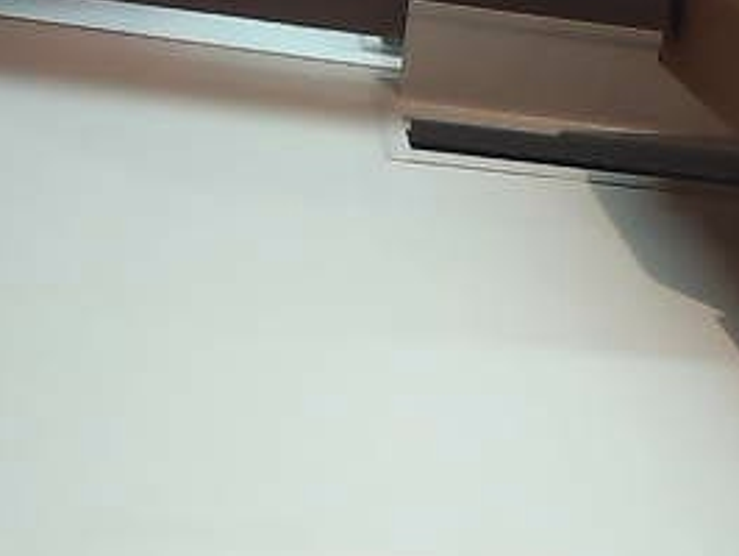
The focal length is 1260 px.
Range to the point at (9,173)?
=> 56.8 cm
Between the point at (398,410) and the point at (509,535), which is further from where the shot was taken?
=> the point at (398,410)
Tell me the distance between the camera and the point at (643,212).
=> 63.8 cm
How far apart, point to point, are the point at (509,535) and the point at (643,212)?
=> 29.8 cm
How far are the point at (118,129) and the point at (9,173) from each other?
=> 8.0 cm
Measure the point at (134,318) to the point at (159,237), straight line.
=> 7.2 cm
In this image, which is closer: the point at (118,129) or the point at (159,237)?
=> the point at (159,237)
